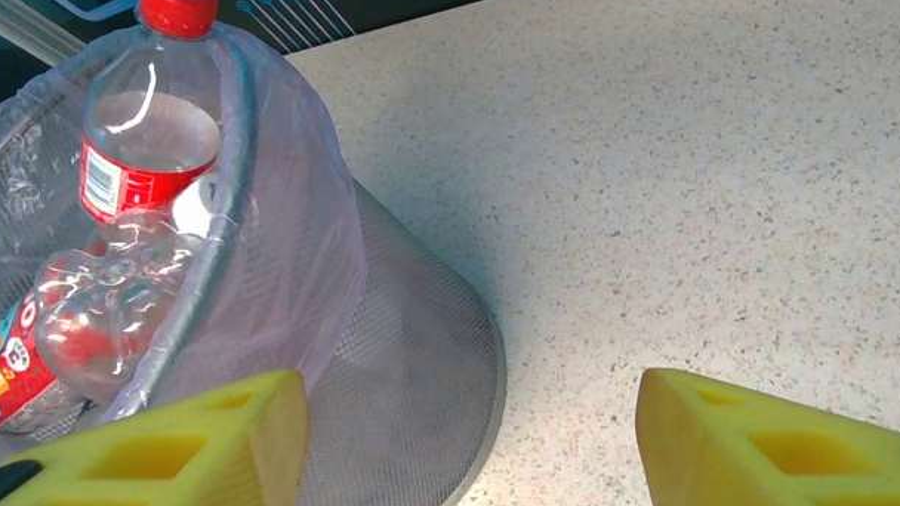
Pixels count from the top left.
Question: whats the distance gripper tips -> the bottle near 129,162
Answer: 231 millimeters

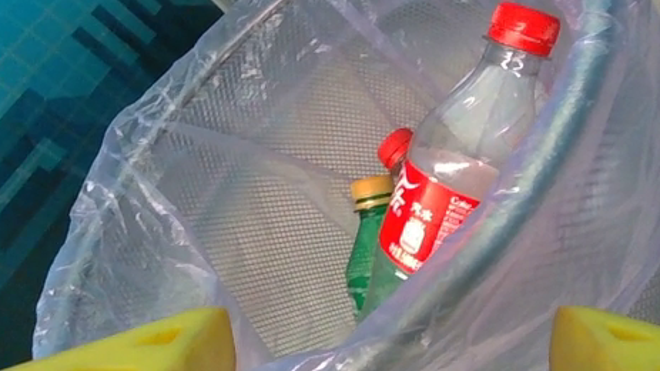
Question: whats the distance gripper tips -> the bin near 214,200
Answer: 260 millimeters

